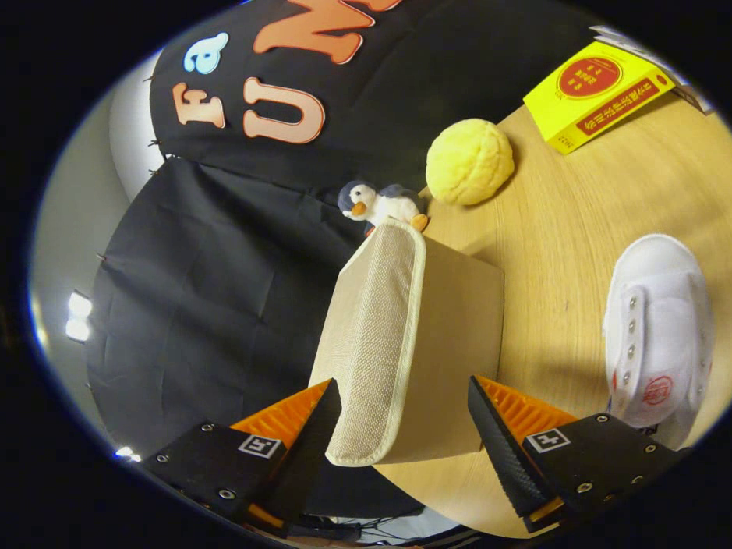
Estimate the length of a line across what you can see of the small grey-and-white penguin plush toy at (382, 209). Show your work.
Physical size ~ 20.7 cm
Opposite edges: (339, 205), (424, 214)
Size in the image = sqrt((424 - 339)**2 + (214 - 205)**2) = 85 px
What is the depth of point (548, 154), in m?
0.30
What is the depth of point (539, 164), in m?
0.32
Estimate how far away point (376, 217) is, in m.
0.60
